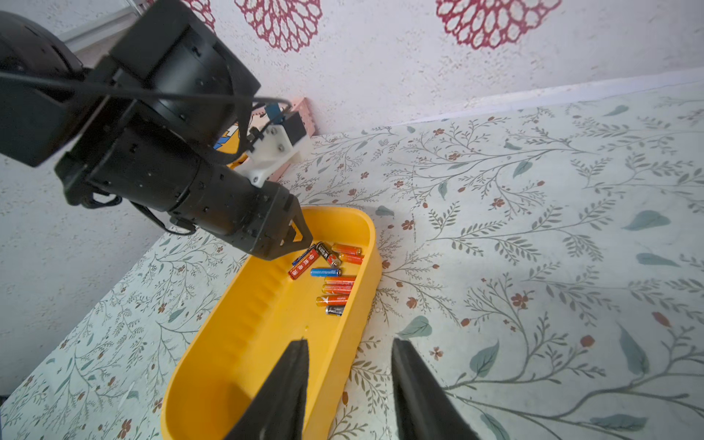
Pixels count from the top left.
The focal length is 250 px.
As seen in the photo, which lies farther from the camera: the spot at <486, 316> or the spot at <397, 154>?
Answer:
The spot at <397, 154> is the farther one.
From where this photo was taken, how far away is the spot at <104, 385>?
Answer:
Approximately 36.9 cm.
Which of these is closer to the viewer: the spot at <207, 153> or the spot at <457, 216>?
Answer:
The spot at <207, 153>, I think.
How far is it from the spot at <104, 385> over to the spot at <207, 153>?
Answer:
About 42.6 cm, straight-line.
